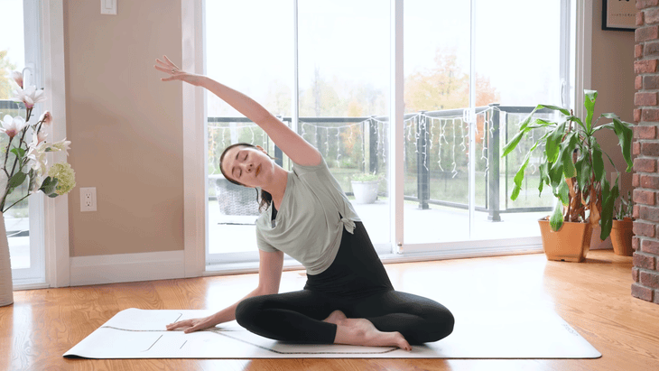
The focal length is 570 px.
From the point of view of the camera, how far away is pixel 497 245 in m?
3.77

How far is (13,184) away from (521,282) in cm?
245

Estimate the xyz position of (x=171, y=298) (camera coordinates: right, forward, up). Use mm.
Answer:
(-712, 2594, -510)

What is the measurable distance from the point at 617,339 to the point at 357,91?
2036 millimetres

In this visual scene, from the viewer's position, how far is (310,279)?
6.44ft

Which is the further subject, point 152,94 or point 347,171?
point 347,171

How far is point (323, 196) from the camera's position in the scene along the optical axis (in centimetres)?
188

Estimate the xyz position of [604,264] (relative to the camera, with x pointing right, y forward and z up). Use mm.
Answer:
(1600, 3342, -462)

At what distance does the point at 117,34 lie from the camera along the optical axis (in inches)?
114

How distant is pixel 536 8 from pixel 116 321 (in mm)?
3206

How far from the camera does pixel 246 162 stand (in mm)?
1813

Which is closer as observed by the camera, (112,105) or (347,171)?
(112,105)

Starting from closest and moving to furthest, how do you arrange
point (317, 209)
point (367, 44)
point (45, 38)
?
point (317, 209) → point (45, 38) → point (367, 44)

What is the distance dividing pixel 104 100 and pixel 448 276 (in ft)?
6.54

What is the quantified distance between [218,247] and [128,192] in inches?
24.2

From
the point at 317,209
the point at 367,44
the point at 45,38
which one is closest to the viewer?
the point at 317,209

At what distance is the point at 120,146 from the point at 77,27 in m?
0.61

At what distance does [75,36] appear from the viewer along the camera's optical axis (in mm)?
2826

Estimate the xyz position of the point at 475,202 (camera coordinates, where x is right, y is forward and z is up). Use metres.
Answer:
(0.95, 3.75, -0.11)

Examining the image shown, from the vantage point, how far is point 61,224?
2838mm

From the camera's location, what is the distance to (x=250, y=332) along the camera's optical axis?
6.57 feet

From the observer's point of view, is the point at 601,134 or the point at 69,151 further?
the point at 601,134

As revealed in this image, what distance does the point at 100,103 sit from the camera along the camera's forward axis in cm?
288
